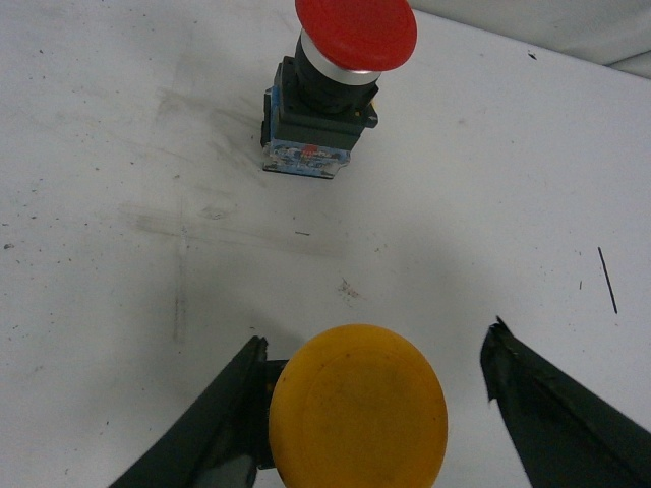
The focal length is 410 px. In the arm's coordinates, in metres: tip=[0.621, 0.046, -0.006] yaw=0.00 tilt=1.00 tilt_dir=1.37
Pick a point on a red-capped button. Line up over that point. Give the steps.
Red-capped button: pixel (346, 61)
Where the gripper would land: (358, 339)
Offset right in the image ≈ -0.009 m
Offset up in the image ≈ 0.075 m
Image right, in the arm's axes = (cos(yaw), sin(yaw)) = (cos(0.00), sin(0.00)) = (1.000, 0.000)
Image up, in the arm's axes = (-sin(yaw), cos(yaw)) = (0.000, 1.000)
Move = offset right * image right + offset up * image up = -0.009 * (1.000, 0.000) + 0.075 * (0.000, 1.000) = (-0.009, 0.075) m
Goal = tip + move = (0.621, 0.046) + (-0.009, 0.075) = (0.612, 0.121) m
Length of the move = sqrt((-0.009)^2 + 0.075^2) = 0.076 m
Lined up before the move (within 0.02 m)? 0.076 >= 0.02, so no
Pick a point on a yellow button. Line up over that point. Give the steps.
Yellow button: pixel (358, 407)
Where the gripper would land: (358, 339)
Offset right in the image ≈ -0.007 m
Offset up in the image ≈ -0.017 m
Image right, in the arm's axes = (cos(yaw), sin(yaw)) = (cos(0.00), sin(0.00)) = (1.000, 0.000)
Image up, in the arm's axes = (-sin(yaw), cos(yaw)) = (0.000, 1.000)
Move = offset right * image right + offset up * image up = -0.007 * (1.000, 0.000) + (-0.017) * (0.000, 1.000) = (-0.007, -0.017) m
Goal = tip + move = (0.621, 0.046) + (-0.007, -0.017) = (0.614, 0.029) m
Length of the move = sqrt((-0.007)^2 + (-0.017)^2) = 0.018 m
Lined up before the move (within 0.02 m)? 0.018 < 0.02, so yes
